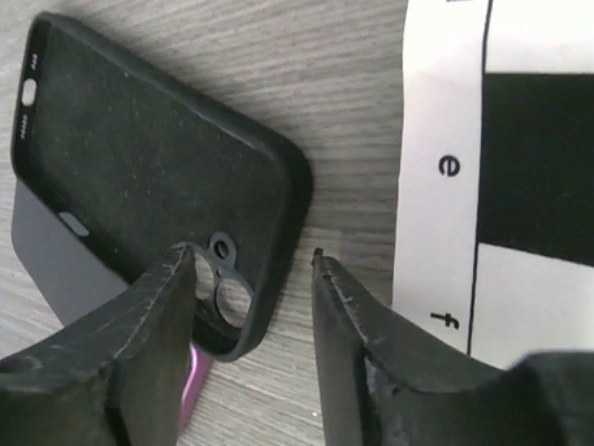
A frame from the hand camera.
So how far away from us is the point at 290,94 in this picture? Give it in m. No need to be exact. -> 0.15 metres
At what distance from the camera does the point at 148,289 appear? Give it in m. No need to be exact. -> 0.11 metres
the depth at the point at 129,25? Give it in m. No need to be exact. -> 0.19 metres
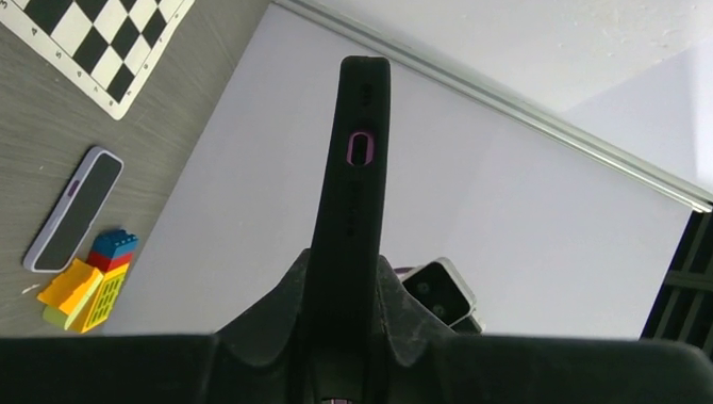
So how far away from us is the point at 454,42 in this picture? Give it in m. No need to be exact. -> 0.78 metres
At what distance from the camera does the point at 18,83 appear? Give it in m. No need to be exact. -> 0.36 metres
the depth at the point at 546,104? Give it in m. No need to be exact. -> 0.85 metres
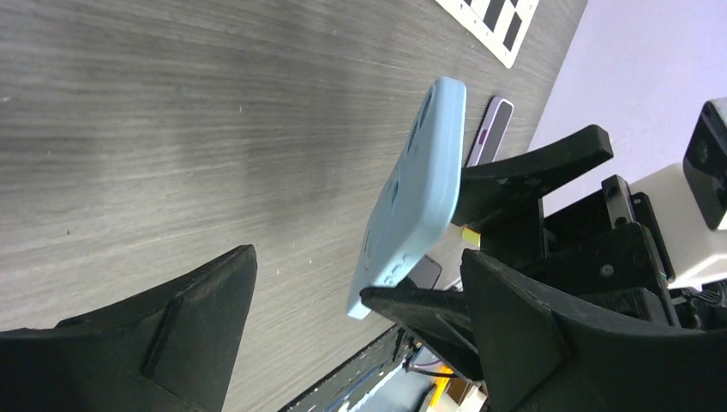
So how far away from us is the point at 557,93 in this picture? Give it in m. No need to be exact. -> 0.72 metres
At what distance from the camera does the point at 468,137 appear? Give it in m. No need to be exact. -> 0.47 metres
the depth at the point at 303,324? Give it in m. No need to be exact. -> 0.33 metres
